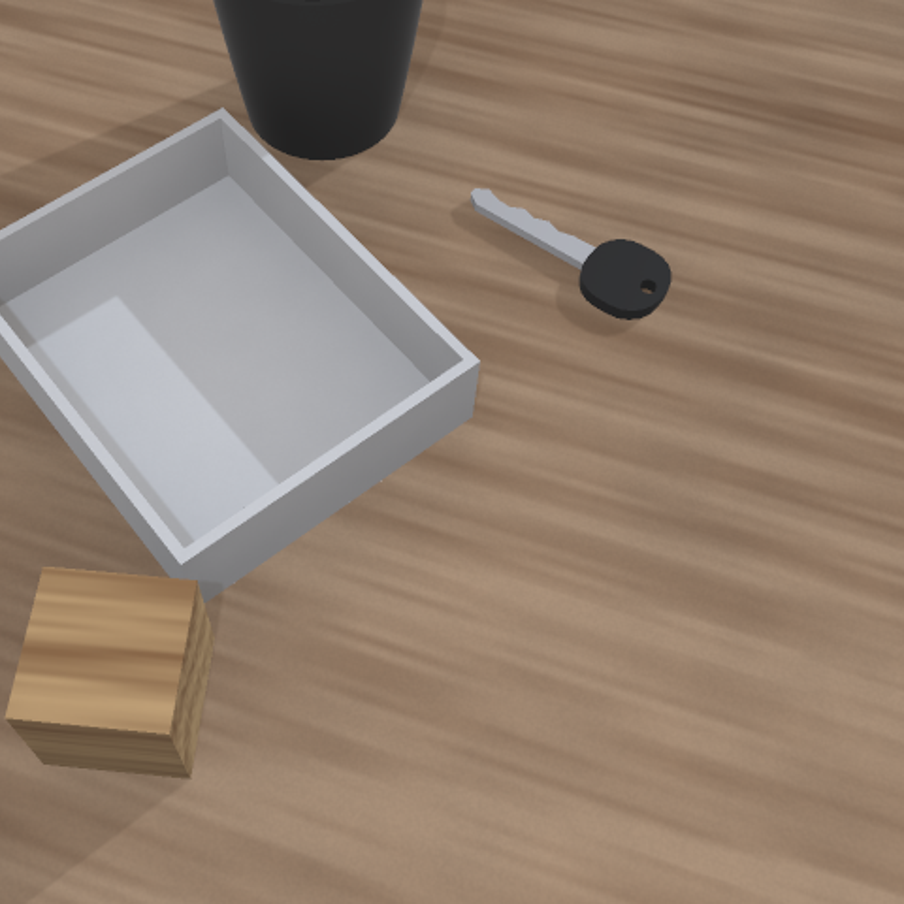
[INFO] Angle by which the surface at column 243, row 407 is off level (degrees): 0°
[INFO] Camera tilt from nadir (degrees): 30°
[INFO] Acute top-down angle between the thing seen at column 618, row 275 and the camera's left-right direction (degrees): 35°
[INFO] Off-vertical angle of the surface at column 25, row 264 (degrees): 0°
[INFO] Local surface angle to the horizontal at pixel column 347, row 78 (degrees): 83°
